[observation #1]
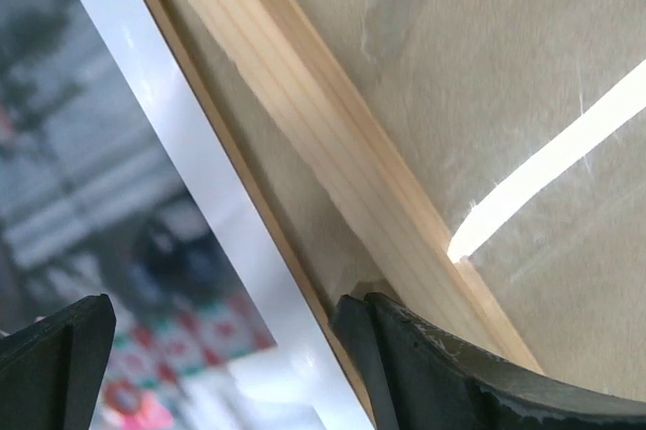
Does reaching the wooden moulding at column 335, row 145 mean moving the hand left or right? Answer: right
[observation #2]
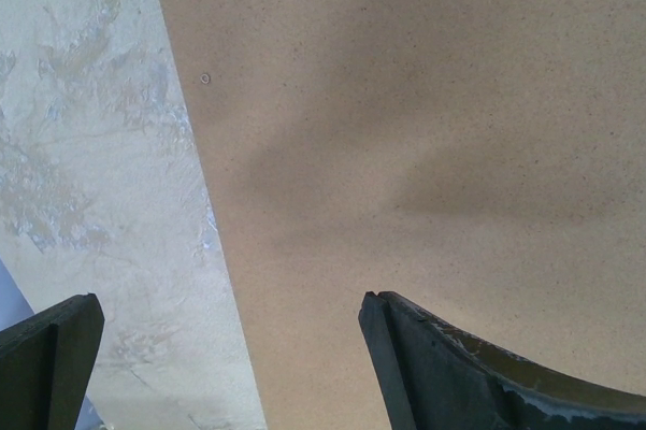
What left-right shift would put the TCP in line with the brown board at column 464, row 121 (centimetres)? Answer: 7.5 centimeters right
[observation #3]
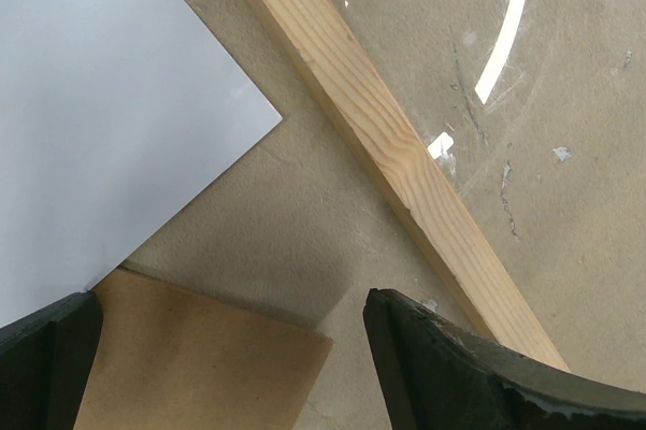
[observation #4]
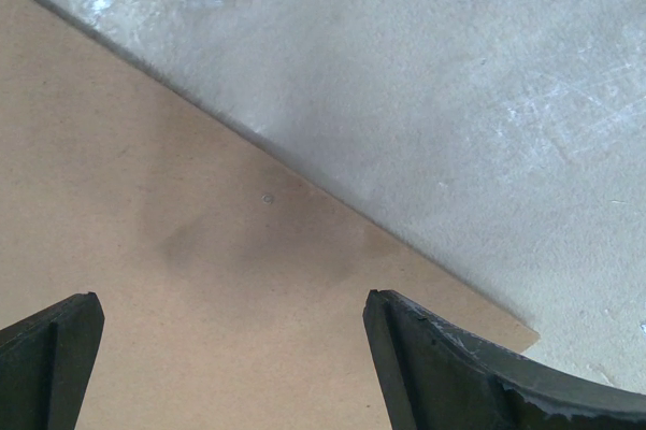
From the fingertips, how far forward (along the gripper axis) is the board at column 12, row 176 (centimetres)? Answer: 5.2 centimeters
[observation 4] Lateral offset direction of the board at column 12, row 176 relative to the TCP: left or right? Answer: left
